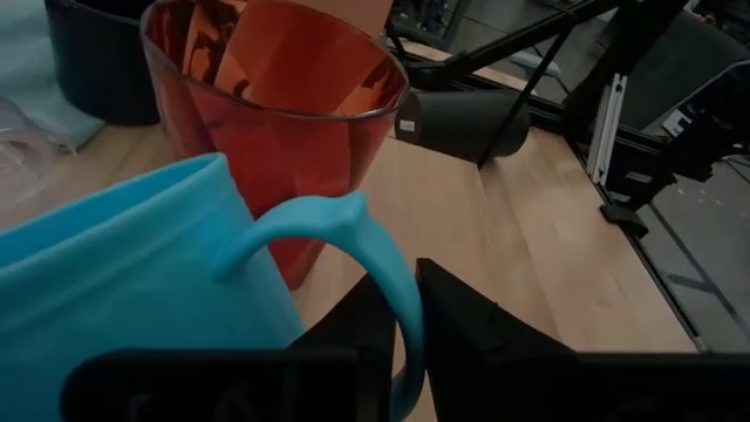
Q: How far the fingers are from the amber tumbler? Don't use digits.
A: twelve centimetres
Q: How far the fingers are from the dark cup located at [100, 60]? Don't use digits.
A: twenty-seven centimetres
